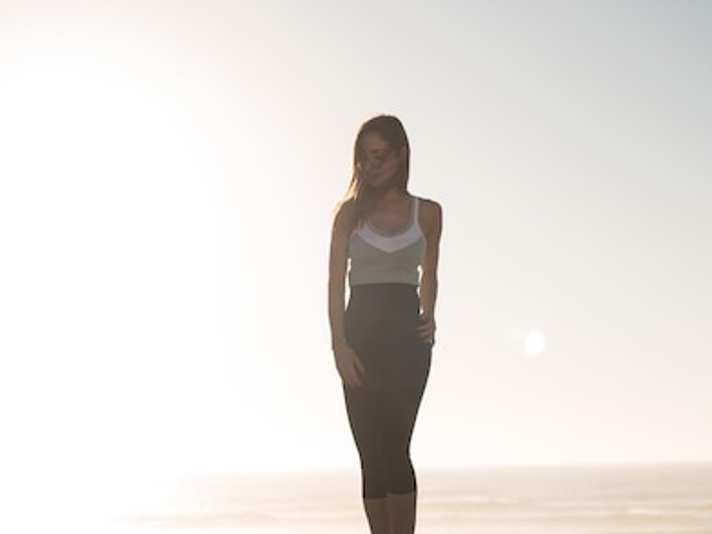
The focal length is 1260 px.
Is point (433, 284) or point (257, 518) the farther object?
point (257, 518)

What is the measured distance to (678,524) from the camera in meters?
60.7

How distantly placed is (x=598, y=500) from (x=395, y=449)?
75141 mm

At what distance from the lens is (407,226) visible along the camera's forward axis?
6537mm

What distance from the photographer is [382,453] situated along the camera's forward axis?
21.1 feet

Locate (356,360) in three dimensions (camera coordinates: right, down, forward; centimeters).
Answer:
(0, 48, 644)

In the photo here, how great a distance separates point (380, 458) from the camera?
646 centimetres

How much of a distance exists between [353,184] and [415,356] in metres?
0.97

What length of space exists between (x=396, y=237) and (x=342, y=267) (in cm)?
34

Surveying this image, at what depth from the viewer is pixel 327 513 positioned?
7006 centimetres

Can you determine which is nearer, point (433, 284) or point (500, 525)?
point (433, 284)

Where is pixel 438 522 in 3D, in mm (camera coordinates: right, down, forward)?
(4001, 12386, 61449)

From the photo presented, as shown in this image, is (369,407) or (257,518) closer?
(369,407)

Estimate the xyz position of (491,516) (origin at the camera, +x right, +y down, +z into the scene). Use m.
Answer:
(6.93, 12.81, 65.05)

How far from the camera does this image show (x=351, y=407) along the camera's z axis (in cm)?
656

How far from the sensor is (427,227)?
664cm

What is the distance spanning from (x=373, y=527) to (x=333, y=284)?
1.26m

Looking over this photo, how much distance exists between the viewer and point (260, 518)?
223ft

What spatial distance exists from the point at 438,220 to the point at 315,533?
51.5m

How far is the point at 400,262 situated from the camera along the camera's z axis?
6520 millimetres

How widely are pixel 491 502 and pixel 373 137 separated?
72601 mm
